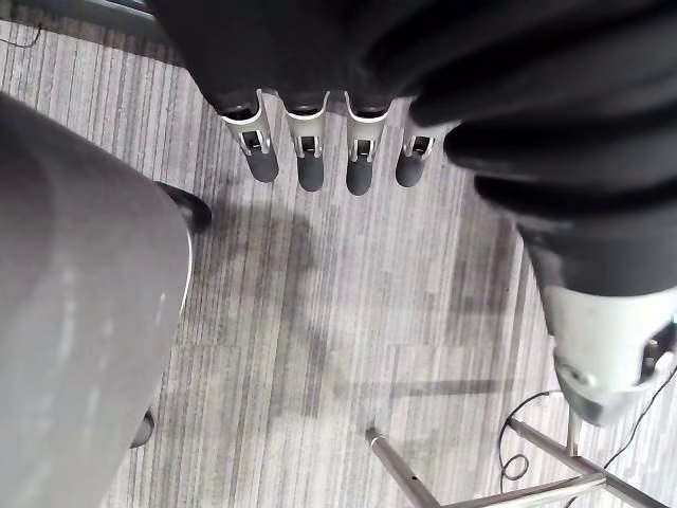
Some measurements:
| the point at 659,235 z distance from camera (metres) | 0.064 |
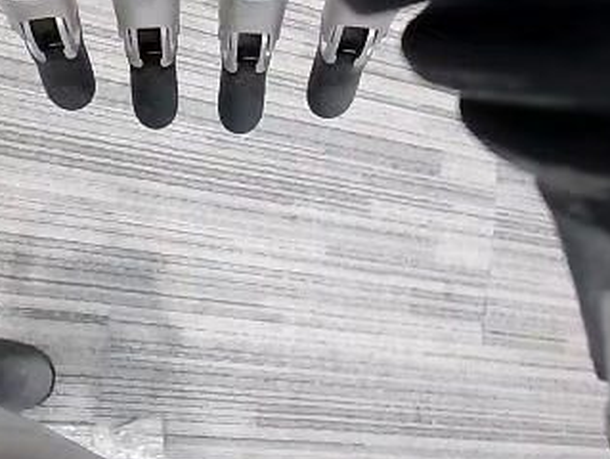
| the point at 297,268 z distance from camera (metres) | 0.644 |
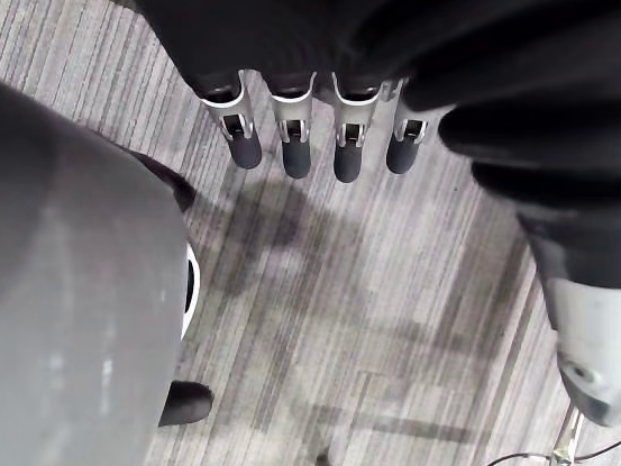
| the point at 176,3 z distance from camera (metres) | 0.071 |
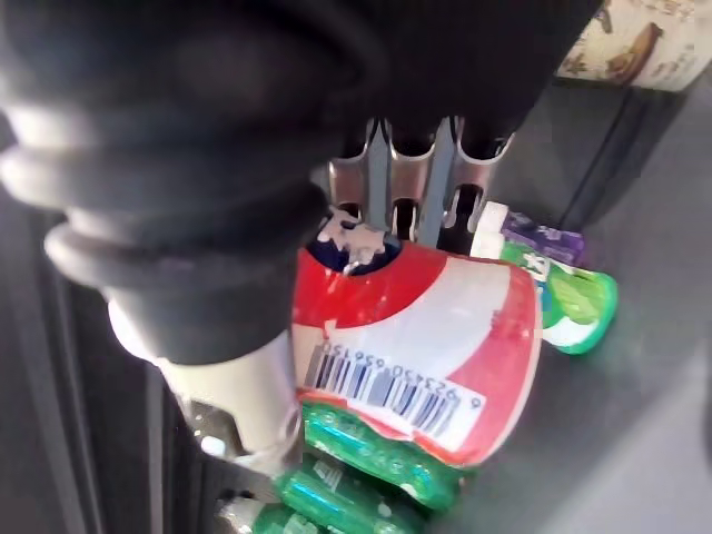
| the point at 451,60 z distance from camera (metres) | 0.062 |
